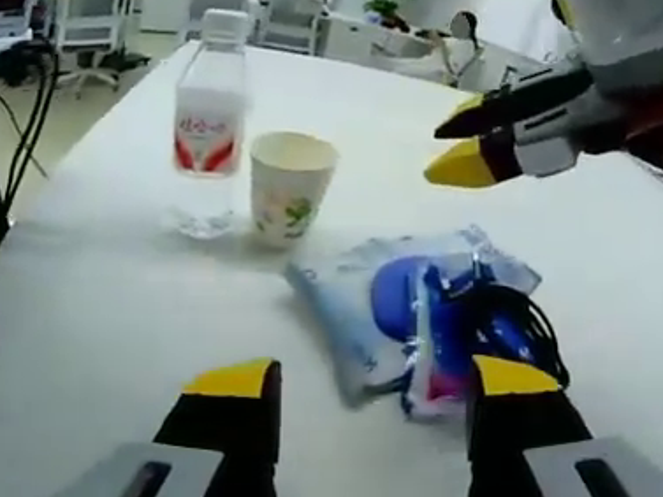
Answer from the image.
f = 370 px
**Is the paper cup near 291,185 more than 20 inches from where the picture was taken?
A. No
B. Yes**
A. No

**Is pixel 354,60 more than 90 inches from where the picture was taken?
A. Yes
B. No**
A. Yes

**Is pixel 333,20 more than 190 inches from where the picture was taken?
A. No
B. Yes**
A. No

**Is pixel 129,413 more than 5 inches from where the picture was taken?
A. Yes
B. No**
A. Yes

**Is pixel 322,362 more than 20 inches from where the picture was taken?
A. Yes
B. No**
B. No

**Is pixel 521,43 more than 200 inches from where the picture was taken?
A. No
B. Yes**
A. No

